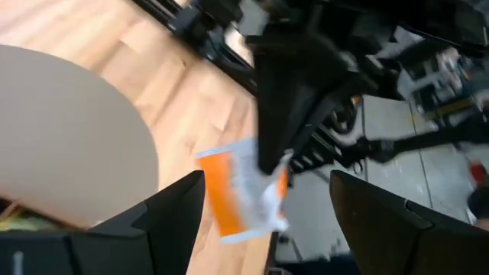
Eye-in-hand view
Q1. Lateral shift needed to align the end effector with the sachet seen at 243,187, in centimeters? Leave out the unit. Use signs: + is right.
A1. -1.2

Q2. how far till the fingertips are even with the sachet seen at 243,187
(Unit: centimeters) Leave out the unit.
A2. 3.9

